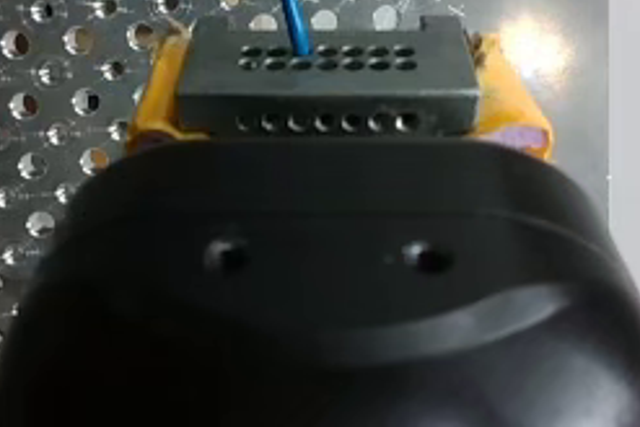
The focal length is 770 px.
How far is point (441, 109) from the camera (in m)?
0.12
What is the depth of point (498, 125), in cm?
12.1
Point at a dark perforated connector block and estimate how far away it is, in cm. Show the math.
Pixel: (382, 84)
Edge pixels: (182, 78), (472, 74)
Apparent span = sqrt((472 - 182)**2 + (78 - 74)**2) = 290 px
Real span ~ 4.6 cm
Depth = focal length * real span / apparent span = 770 * 4.6 / 290 = 12.2 cm
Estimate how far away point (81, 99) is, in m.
0.26
